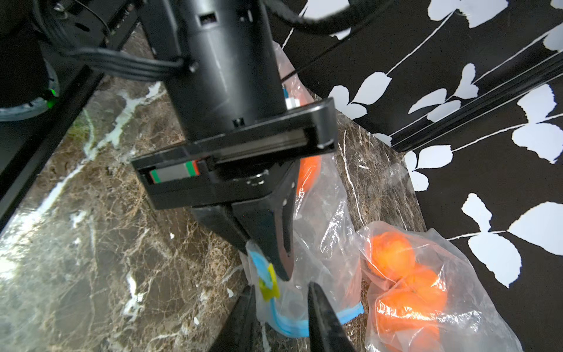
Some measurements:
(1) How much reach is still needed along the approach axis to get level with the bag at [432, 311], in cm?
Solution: 9.8 cm.
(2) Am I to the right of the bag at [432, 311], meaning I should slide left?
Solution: No.
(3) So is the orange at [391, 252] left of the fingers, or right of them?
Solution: Right.
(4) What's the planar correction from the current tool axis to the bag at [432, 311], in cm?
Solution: Right: 20.0 cm; down: 16.8 cm.
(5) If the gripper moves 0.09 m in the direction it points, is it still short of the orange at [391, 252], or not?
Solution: Yes.
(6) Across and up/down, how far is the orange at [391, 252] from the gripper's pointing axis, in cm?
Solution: Right: 16.4 cm; down: 12.9 cm.
